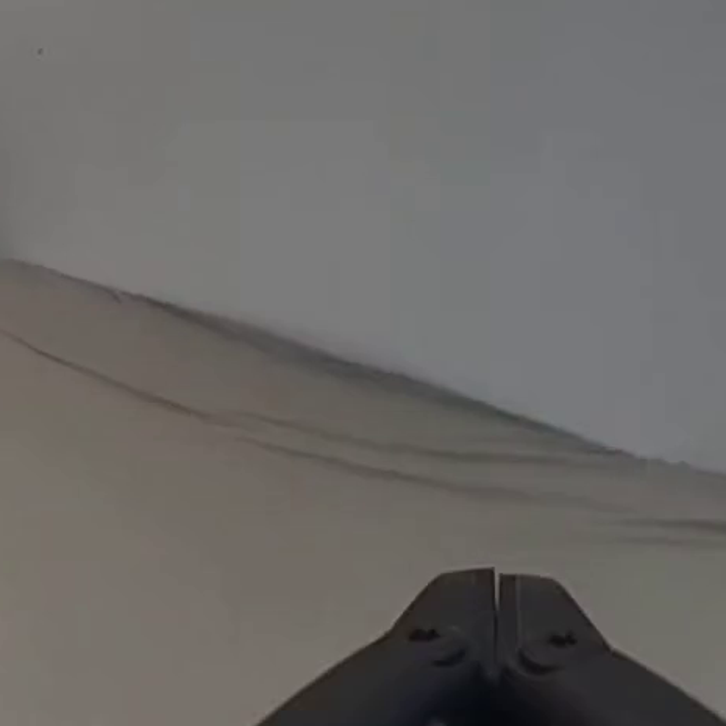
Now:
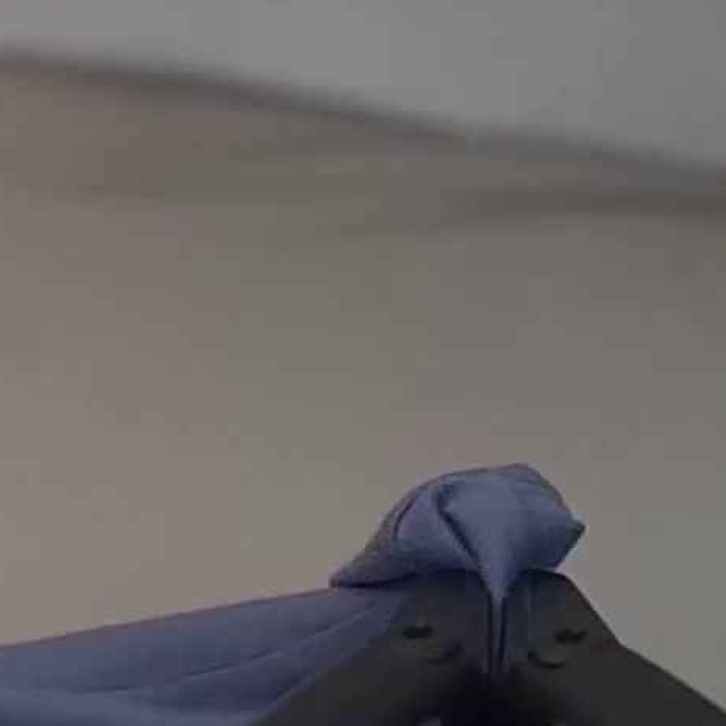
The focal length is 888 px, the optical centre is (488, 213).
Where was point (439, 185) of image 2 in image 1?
[634, 508]
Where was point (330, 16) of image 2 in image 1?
[534, 344]
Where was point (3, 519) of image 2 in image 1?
out of view
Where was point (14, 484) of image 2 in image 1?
hidden
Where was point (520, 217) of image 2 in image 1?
[706, 544]
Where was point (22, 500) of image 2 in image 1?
out of view
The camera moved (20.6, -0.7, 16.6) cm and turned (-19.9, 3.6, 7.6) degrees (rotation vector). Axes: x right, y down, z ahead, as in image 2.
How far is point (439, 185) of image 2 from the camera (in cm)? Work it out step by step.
Same point in image 1: (634, 508)
Lens distortion: too large to triangulate
Depth ≈ 106.8 cm
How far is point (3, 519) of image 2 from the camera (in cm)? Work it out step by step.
Same point in image 1: out of view, so can't triangulate
Depth ≈ 51.9 cm
